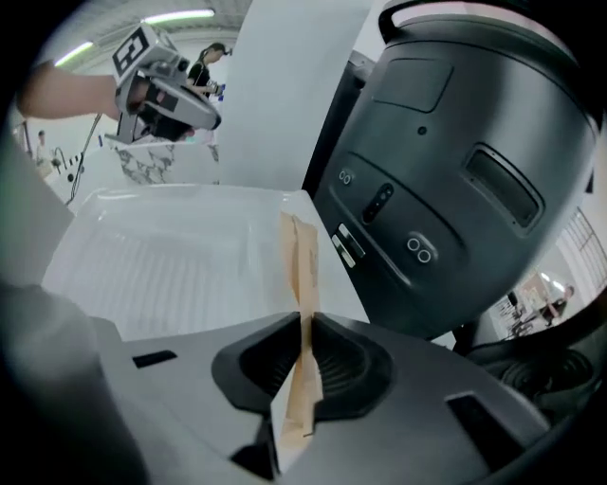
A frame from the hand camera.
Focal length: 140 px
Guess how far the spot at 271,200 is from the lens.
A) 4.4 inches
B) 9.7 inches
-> B
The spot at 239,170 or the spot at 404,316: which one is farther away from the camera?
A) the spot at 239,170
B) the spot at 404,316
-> A
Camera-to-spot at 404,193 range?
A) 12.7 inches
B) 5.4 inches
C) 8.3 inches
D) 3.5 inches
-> C
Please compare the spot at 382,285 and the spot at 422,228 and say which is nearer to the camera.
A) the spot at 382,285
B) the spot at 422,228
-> B
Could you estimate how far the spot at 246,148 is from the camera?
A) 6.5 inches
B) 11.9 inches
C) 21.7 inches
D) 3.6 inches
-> B
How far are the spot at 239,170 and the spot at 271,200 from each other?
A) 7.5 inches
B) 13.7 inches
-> A
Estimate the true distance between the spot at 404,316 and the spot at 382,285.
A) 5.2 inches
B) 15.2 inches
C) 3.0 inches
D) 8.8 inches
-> C
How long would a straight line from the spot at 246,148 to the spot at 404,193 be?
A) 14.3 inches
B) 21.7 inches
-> A
